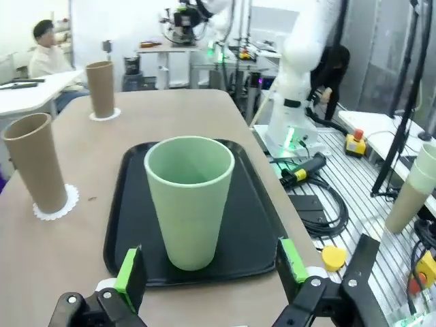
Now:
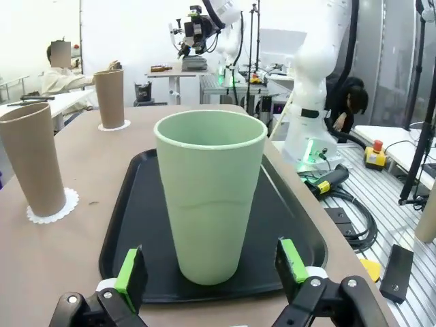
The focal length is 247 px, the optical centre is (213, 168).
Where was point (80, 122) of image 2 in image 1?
[73, 111]
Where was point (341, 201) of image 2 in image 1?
[317, 188]
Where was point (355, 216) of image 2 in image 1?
[329, 203]
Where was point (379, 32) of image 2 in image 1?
[374, 14]
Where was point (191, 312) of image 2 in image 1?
[177, 293]
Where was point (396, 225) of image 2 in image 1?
[368, 214]
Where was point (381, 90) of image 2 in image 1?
[373, 69]
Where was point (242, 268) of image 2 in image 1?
[218, 258]
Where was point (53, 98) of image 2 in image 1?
[43, 80]
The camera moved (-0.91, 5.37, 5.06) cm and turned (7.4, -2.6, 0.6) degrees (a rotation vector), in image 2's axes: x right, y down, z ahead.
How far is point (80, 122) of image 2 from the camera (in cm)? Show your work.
Match in image 1: (73, 111)
Lens distortion: too large to triangulate
Depth ≈ 71.2 cm
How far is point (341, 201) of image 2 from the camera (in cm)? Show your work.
Match in image 1: (317, 188)
Lens distortion: too large to triangulate
Depth ≈ 61.7 cm
